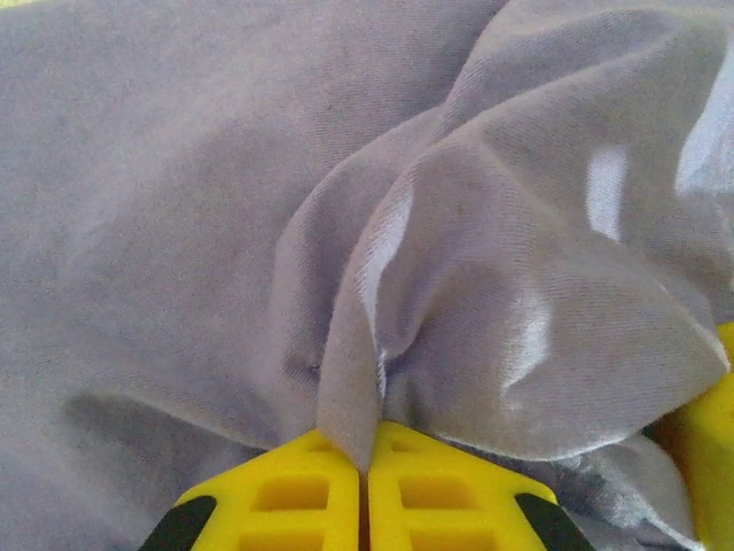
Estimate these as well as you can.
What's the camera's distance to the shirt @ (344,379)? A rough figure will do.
Approximately 3 inches
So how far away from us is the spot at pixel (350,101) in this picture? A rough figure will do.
Approximately 4 inches
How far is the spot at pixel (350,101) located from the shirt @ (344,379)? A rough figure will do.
Approximately 3 inches
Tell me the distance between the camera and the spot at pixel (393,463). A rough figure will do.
Approximately 3 inches
